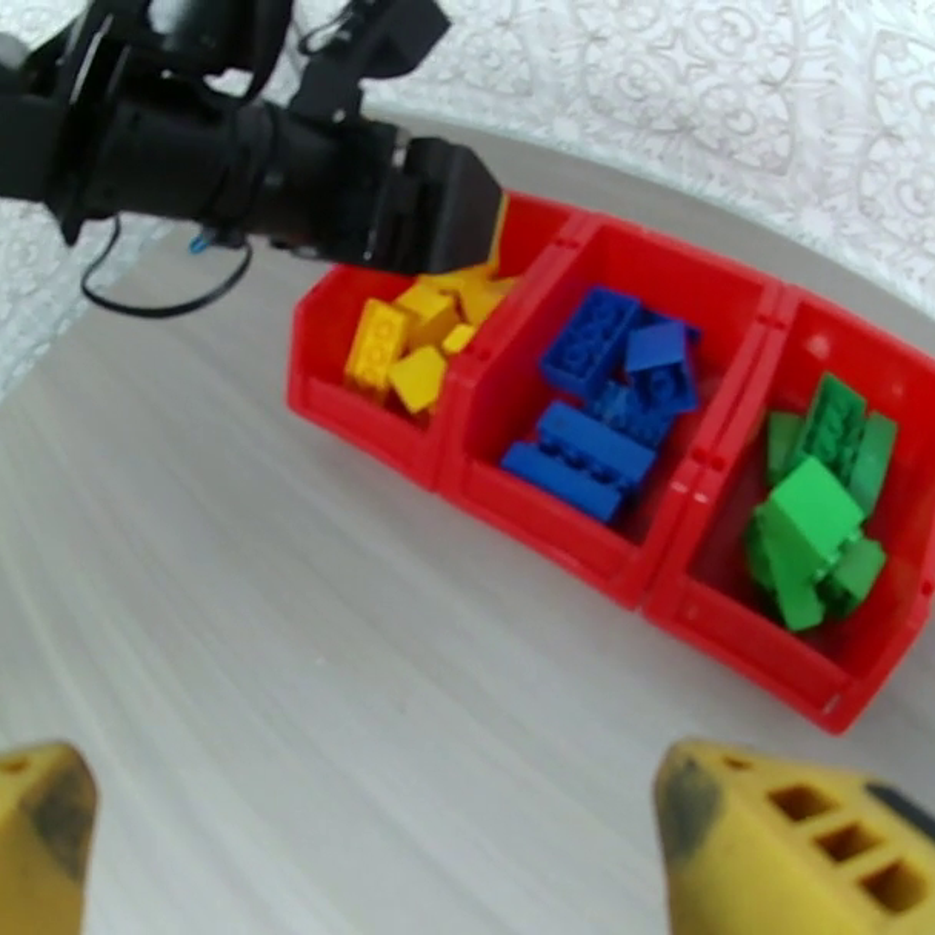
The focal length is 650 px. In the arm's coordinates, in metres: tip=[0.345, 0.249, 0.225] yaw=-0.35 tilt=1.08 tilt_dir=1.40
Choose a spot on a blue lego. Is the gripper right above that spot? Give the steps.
Blue lego: at (586, 352)
Going straight down, the gripper lands at: (535, 816)
Offset right in the image ≈ 0.057 m
Offset up in the image ≈ 0.223 m
Image right, in the arm's axes = (cos(yaw), sin(yaw)) = (cos(-0.35), sin(-0.35)) = (0.939, -0.343)
Image up, in the arm's axes = (-sin(yaw), cos(yaw)) = (0.343, 0.939)
Move = offset right × image right + offset up × image up = 0.057 × (0.939, -0.343) + 0.223 × (0.343, 0.939) = (0.130, 0.190) m
Goal = tip + move = (0.345, 0.249) + (0.130, 0.190) = (0.475, 0.439) m
Distance to move = √(0.130² + 0.190²) = 0.230 m
Lined up (within 0.02 m)? 0.230 ≥ 0.02, so no
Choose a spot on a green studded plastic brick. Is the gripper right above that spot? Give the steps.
Green studded plastic brick: at (868, 475)
Going straight down, the gripper lands at: (535, 816)
Offset right in the image ≈ 0.194 m
Offset up in the image ≈ 0.126 m
Image right, in the arm's axes = (cos(yaw), sin(yaw)) = (cos(-0.35), sin(-0.35)) = (0.939, -0.343)
Image up, in the arm's axes = (-sin(yaw), cos(yaw)) = (0.343, 0.939)
Move = offset right × image right + offset up × image up = 0.194 × (0.939, -0.343) + 0.126 × (0.343, 0.939) = (0.225, 0.052) m
Goal = tip + move = (0.345, 0.249) + (0.225, 0.052) = (0.570, 0.301) m
Distance to move = √(0.225² + 0.052²) = 0.231 m
Lined up (within 0.02 m)? 0.231 ≥ 0.02, so no
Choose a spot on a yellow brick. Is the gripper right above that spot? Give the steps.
Yellow brick: at (415, 377)
Going straight down, the gripper lands at: (535, 816)
Offset right in the image ≈ -0.041 m
Offset up in the image ≈ 0.238 m
Image right, in the arm's axes = (cos(yaw), sin(yaw)) = (cos(-0.35), sin(-0.35)) = (0.939, -0.343)
Image up, in the arm's axes = (-sin(yaw), cos(yaw)) = (0.343, 0.939)
Move = offset right × image right + offset up × image up = -0.041 × (0.939, -0.343) + 0.238 × (0.343, 0.939) = (0.043, 0.238) m
Goal = tip + move = (0.345, 0.249) + (0.043, 0.238) = (0.388, 0.487) m
Distance to move = √(0.043² + 0.238²) = 0.242 m
Lined up (within 0.02 m)? 0.242 ≥ 0.02, so no
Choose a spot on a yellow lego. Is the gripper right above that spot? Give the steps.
Yellow lego: at (380, 339)
Going straight down, the gripper lands at: (535, 816)
Offset right in the image ≈ -0.060 m
Offset up in the image ≈ 0.270 m
Image right, in the arm's axes = (cos(yaw), sin(yaw)) = (cos(-0.35), sin(-0.35)) = (0.939, -0.343)
Image up, in the arm's axes = (-sin(yaw), cos(yaw)) = (0.343, 0.939)
Move = offset right × image right + offset up × image up = -0.060 × (0.939, -0.343) + 0.270 × (0.343, 0.939) = (0.036, 0.274) m
Goal = tip + move = (0.345, 0.249) + (0.036, 0.274) = (0.381, 0.523) m
Distance to move = √(0.036² + 0.274²) = 0.276 m
Lined up (within 0.02 m)? 0.276 ≥ 0.02, so no
